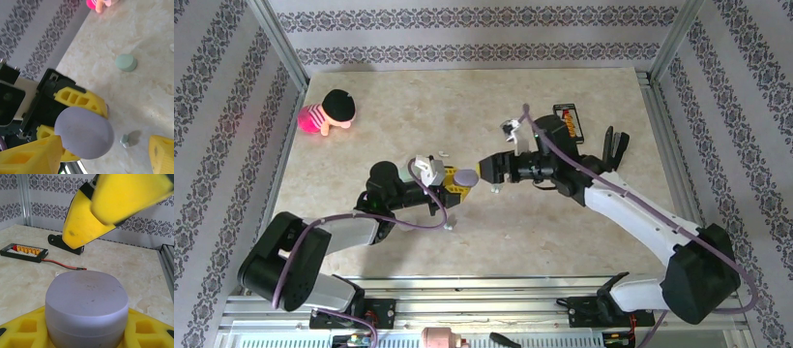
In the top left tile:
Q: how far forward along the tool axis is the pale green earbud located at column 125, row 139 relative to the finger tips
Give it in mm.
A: 157 millimetres.
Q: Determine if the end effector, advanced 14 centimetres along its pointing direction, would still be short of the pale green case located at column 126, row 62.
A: Yes.
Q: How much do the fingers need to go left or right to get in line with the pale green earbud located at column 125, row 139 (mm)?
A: 45 millimetres to the right.
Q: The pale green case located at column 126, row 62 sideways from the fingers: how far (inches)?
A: 2.2 inches to the right.
